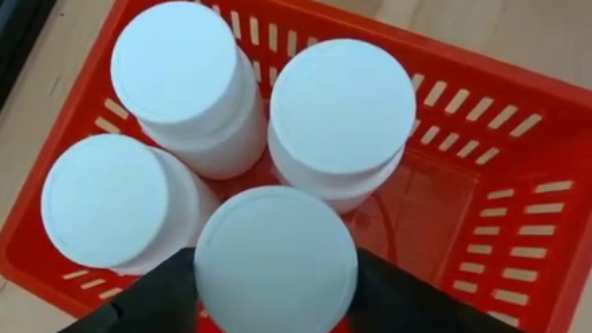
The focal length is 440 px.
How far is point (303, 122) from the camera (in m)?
0.100
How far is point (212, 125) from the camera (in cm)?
11.4
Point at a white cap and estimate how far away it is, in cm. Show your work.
Location: (276, 258)
Endpoints: (196, 268), (356, 268)
Size in pixels = 356 − 196 = 160 px
Physical size ≈ 3.4 cm
Depth = focal length × physical size ÷ size in pixels = 440 × 3.4 ÷ 160 = 9.3 cm
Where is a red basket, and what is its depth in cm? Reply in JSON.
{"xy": [488, 214], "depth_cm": 15.0}
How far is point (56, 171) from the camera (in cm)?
10.8
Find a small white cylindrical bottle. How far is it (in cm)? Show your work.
Location: (127, 205)
Endpoints: (86, 264), (157, 148)
Size in pixels = √((157 − 86)² + (264 − 148)²) = 136 px
Physical size ≈ 3.2 cm
Depth = focal length × physical size ÷ size in pixels = 440 × 3.2 ÷ 136 = 10.4 cm
